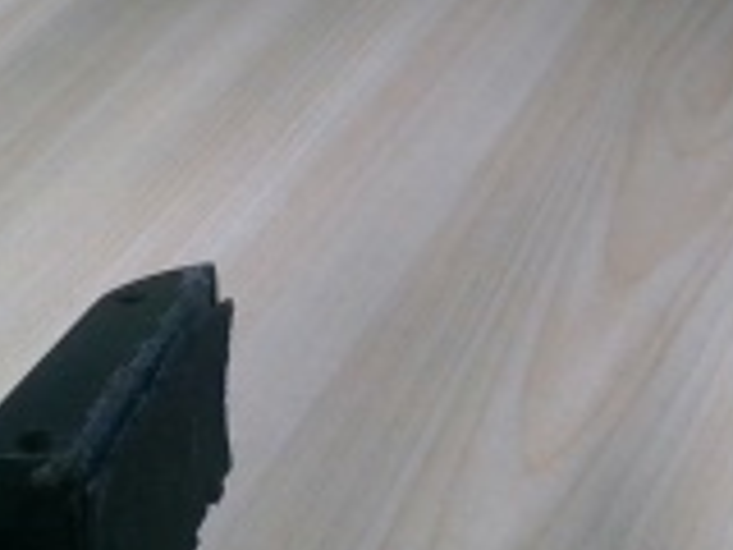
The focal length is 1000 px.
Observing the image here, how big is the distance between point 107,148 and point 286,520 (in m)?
0.09

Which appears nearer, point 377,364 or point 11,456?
point 11,456

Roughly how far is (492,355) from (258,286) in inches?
1.81

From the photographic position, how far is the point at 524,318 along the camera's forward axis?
18.3cm

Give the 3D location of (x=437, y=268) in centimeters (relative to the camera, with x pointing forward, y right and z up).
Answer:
(19.1, 1.4, 0.1)

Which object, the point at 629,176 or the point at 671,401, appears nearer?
the point at 671,401

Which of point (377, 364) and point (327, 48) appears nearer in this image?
point (377, 364)

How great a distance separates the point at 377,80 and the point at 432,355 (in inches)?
2.84

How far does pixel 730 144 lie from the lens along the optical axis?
20.7 cm

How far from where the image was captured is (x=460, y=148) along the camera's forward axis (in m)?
0.21

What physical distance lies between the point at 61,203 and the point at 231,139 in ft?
0.12

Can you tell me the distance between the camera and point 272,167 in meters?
0.21

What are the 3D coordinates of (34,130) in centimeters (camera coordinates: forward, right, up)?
(21.6, -6.9, 3.0)

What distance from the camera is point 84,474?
71 millimetres

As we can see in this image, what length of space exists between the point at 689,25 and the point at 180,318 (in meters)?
0.18

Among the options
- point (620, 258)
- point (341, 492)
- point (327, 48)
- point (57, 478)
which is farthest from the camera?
point (327, 48)

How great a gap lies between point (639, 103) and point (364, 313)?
8.1 centimetres

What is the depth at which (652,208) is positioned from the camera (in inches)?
7.75

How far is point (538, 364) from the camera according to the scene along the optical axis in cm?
17.7

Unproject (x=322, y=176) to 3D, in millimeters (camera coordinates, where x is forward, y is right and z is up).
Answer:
(206, -8, 20)

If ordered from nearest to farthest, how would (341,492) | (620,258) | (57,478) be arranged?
1. (57,478)
2. (341,492)
3. (620,258)

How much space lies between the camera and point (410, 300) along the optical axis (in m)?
0.19

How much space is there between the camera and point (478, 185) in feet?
0.66
